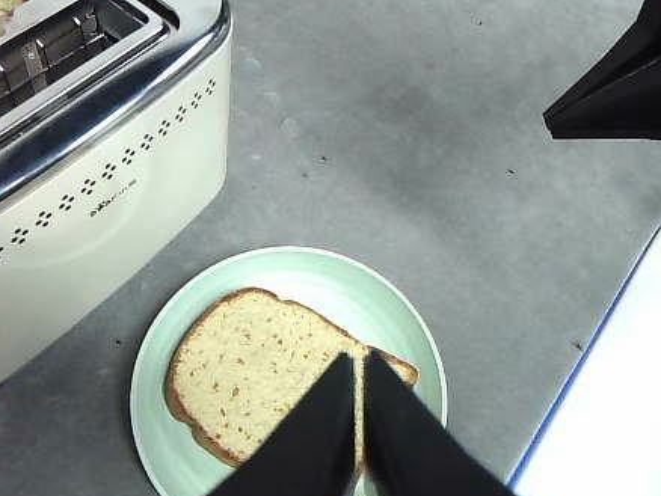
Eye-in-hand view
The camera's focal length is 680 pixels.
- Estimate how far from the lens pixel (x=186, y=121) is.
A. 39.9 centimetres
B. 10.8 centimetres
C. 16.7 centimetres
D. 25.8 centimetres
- A
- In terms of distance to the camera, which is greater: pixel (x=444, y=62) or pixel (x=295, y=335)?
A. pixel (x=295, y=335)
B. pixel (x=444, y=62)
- B
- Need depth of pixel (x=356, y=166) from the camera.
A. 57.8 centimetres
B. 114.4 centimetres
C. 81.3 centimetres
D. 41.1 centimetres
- A
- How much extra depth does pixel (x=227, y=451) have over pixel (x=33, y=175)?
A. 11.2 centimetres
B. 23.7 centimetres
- A
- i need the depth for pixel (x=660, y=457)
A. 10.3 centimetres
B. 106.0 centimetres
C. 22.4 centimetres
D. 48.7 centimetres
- D
